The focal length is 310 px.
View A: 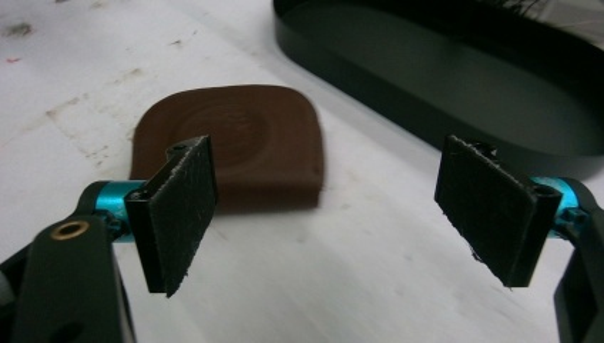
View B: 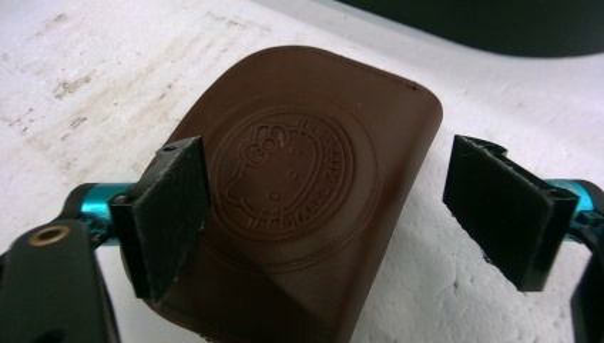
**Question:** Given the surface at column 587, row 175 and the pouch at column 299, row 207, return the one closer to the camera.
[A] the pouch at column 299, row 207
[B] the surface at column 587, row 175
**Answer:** [A] the pouch at column 299, row 207

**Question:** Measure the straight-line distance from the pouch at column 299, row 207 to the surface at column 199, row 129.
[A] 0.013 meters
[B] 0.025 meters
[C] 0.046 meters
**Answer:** [C] 0.046 meters

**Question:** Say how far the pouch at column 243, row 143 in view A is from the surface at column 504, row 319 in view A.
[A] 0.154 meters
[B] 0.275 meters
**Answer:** [A] 0.154 meters

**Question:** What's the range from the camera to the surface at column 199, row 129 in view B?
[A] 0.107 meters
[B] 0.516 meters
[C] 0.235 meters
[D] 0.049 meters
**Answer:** [A] 0.107 meters

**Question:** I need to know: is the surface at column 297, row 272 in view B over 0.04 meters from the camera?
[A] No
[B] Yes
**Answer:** [B] Yes

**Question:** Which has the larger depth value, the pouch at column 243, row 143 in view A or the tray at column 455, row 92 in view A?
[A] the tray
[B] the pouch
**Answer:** [A] the tray

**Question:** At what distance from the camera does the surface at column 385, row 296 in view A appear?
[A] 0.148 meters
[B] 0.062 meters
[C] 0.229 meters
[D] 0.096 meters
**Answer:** [A] 0.148 meters

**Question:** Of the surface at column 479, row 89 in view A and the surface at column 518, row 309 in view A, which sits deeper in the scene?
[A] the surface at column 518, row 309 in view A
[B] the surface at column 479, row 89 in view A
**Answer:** [B] the surface at column 479, row 89 in view A

